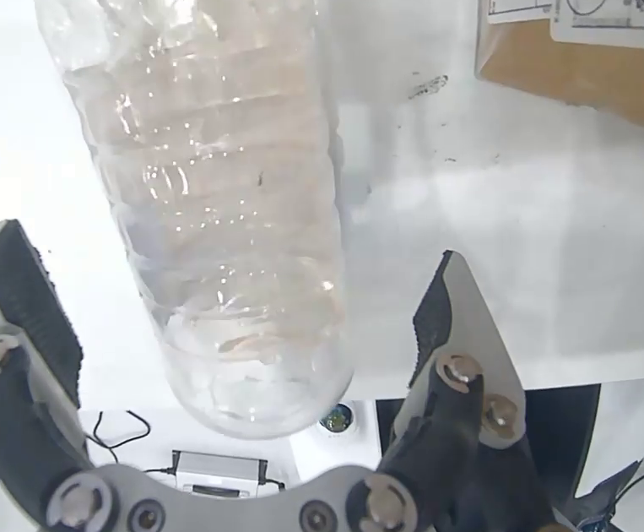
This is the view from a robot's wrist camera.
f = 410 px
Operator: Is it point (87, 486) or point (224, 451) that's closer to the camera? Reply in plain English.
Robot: Closer: point (87, 486)
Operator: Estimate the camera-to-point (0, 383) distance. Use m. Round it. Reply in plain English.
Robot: I'd say 0.07 m.
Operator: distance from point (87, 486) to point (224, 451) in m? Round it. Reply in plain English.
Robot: Straight line: 1.26 m.
